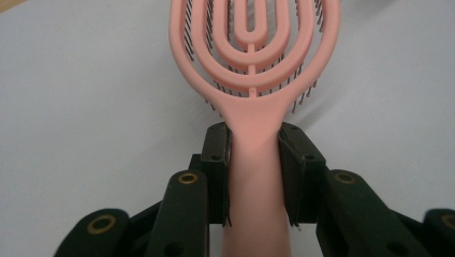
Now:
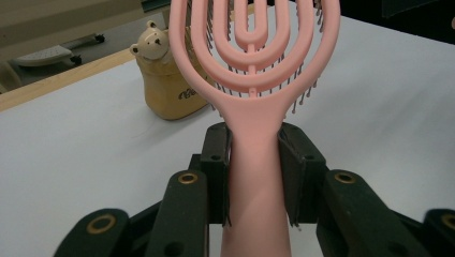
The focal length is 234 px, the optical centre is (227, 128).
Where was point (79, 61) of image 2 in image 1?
out of view
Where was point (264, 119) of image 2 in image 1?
moved
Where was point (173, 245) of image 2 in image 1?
on the gripper
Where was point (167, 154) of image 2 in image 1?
[395, 38]
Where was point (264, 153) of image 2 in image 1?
moved
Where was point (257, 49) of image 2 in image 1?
moved
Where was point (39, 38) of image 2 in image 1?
out of view
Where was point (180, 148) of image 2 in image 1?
[411, 28]
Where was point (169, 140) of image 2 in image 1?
[385, 17]
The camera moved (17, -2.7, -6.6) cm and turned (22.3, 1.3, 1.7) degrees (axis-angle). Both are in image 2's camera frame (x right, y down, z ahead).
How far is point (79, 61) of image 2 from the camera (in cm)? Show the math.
Match in image 1: out of view, so can't triangulate
Estimated depth: about 166.1 cm
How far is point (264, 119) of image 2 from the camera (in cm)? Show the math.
Match in image 1: it moved, so can't triangulate
Estimated depth: about 8.6 cm
